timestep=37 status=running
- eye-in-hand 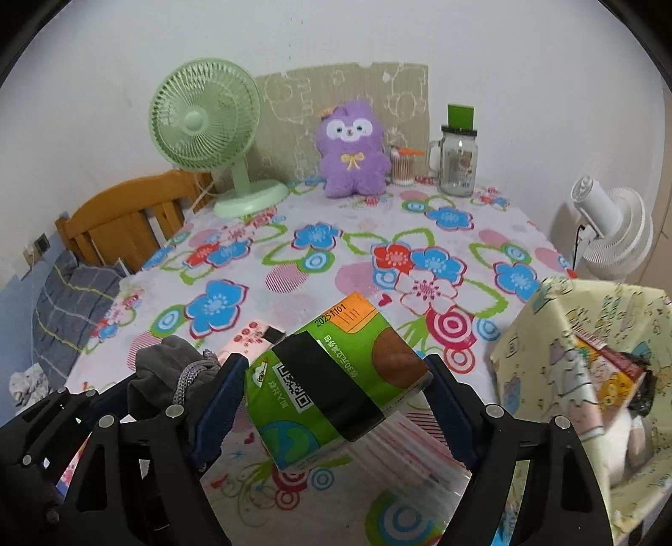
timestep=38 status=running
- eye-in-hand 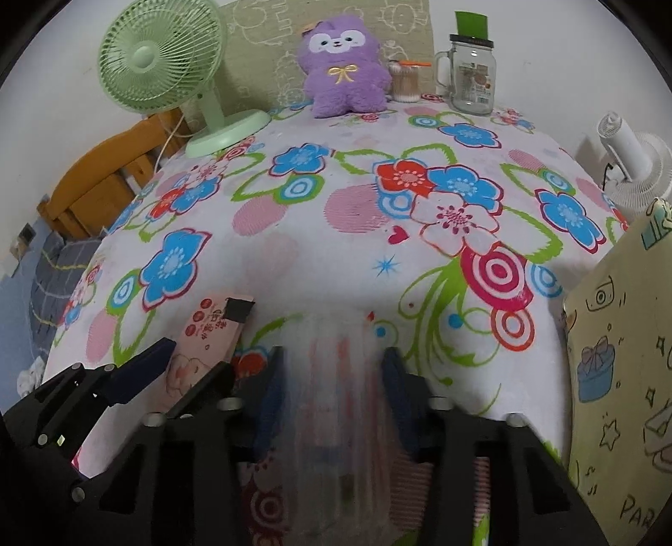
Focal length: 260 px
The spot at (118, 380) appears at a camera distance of 9.0 centimetres.
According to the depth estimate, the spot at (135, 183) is 57.5 centimetres from the camera.
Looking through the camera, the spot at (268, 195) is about 23.4 centimetres away.
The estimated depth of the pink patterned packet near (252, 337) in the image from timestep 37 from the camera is 22.7 centimetres.
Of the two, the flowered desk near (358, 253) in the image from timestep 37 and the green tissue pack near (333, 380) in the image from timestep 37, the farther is the flowered desk.
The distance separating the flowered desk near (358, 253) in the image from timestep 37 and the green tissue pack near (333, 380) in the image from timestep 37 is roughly 24.8 centimetres.
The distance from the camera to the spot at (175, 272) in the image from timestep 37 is 35.0 centimetres.
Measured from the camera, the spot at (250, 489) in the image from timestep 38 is 8.9 centimetres away.
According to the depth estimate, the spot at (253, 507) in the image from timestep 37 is 11.5 centimetres from the camera.
